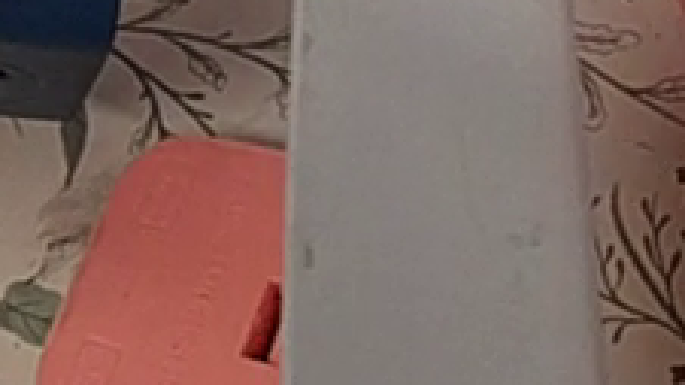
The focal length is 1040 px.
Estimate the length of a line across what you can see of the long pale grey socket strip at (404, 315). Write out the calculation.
Real size ≈ 2.5 cm
Endpoints: (288, 317), (594, 313)
Apparent size = √((594 - 288)² + (317 - 313)²) = 306 px
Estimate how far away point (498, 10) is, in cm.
9.3
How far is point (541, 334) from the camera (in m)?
0.082
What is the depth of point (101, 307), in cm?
18.2
